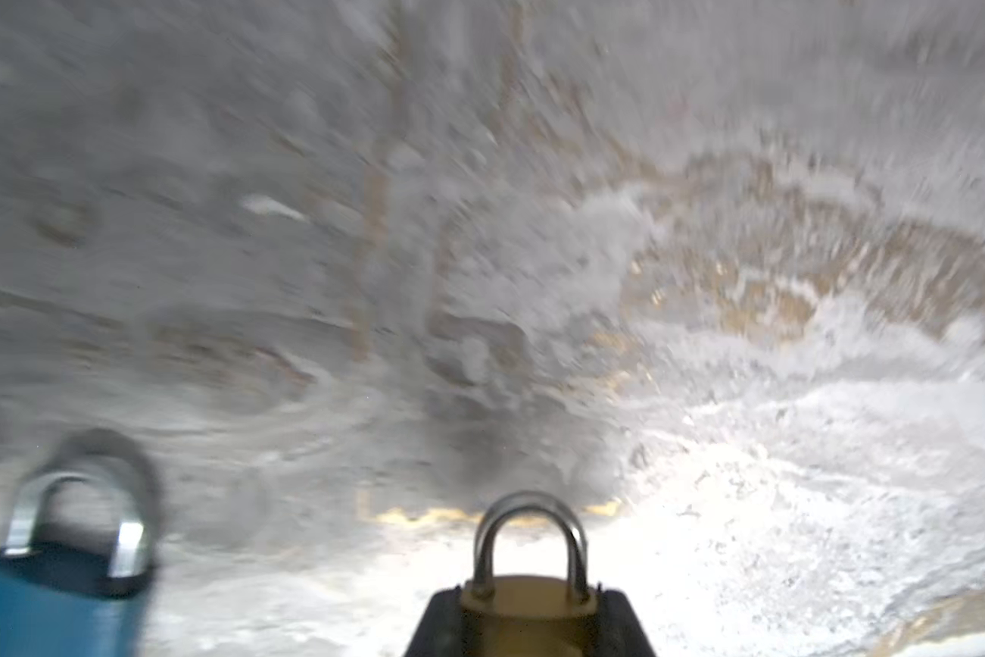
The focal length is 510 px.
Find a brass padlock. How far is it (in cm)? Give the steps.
Pixel: (528, 615)
Endpoints: (464, 617), (594, 617)
Span in pixels = 594 - 464 = 130 px
Real span ≈ 2.1 cm
Distance = focal length · real span / span in pixels = 510 · 2.1 / 130 = 8.2 cm
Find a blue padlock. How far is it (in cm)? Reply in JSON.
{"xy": [63, 599], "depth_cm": 12.2}
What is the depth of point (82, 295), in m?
0.13
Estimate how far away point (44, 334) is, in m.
0.13
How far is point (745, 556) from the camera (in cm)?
14.0
